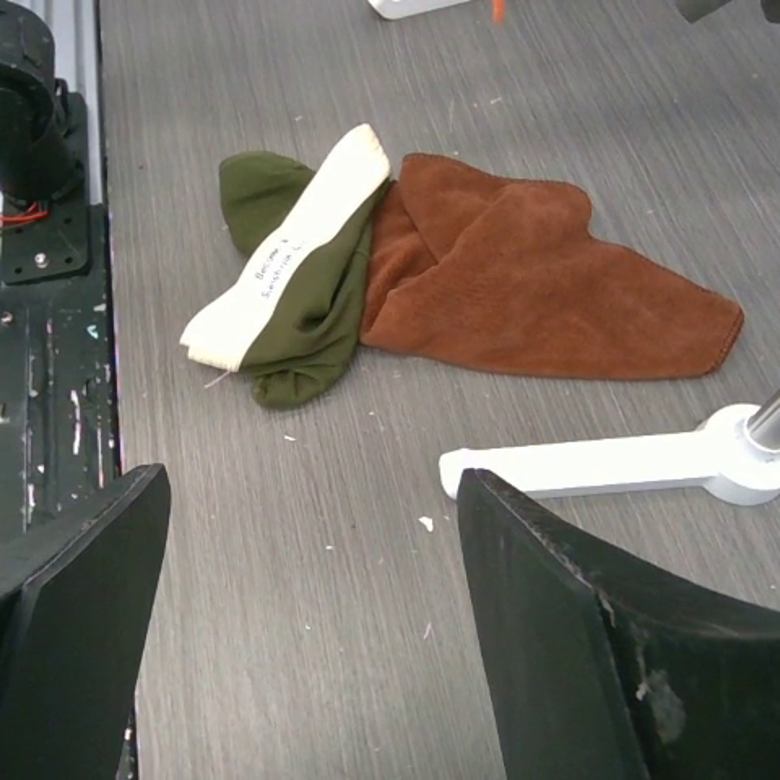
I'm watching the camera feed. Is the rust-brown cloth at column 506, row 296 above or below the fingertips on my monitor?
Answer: In the photo, the rust-brown cloth at column 506, row 296 is above the fingertips.
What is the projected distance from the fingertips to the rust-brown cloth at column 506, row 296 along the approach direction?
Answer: The forward offset of the rust-brown cloth at column 506, row 296 from the gripper's fingertips along the approach axis is 26.1 centimeters.
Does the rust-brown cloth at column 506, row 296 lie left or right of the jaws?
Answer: The side of the gripper that the rust-brown cloth at column 506, row 296 is on is the right.
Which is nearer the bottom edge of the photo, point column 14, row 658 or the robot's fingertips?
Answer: Point column 14, row 658 is nearer the bottom of the photo than the robot's fingertips.
